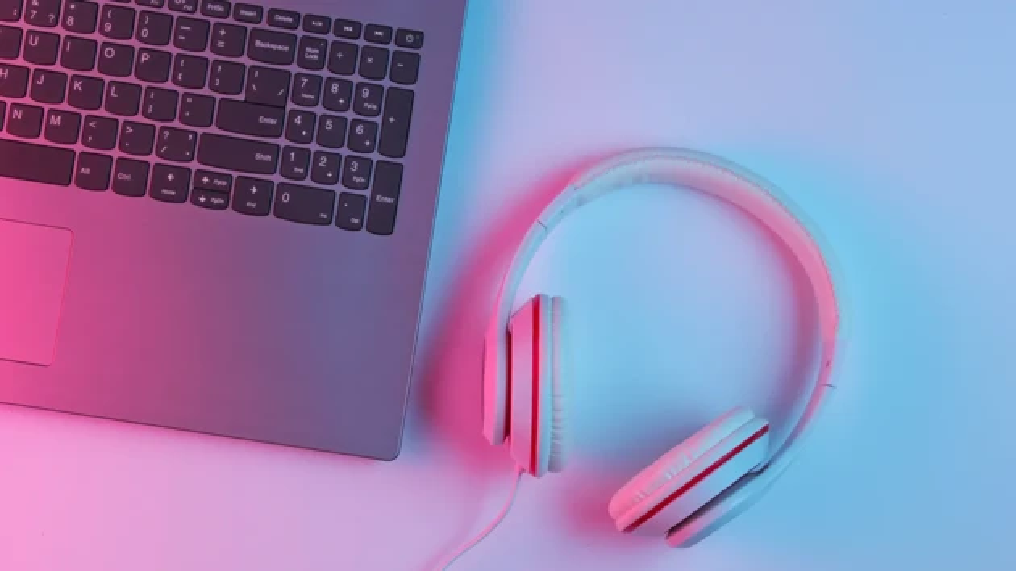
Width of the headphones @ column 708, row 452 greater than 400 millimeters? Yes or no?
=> No
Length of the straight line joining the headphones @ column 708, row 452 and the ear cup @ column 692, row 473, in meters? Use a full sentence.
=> Measured point to point, the headphones @ column 708, row 452 and the ear cup @ column 692, row 473 are 0.013 meters apart.
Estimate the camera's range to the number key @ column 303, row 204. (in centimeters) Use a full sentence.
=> From where the picture was taken, the number key @ column 303, row 204 is about 72.0 centimeters away.
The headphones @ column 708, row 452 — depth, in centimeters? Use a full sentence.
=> The z-distance from the camera to the headphones @ column 708, row 452 is 68.6 centimeters.
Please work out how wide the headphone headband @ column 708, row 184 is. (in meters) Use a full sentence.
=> Edge to edge, the headphone headband @ column 708, row 184 spans 0.159 meters.
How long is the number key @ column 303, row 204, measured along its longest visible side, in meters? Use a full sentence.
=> Measured along its longest side, the number key @ column 303, row 204 is about 0.028 meters.
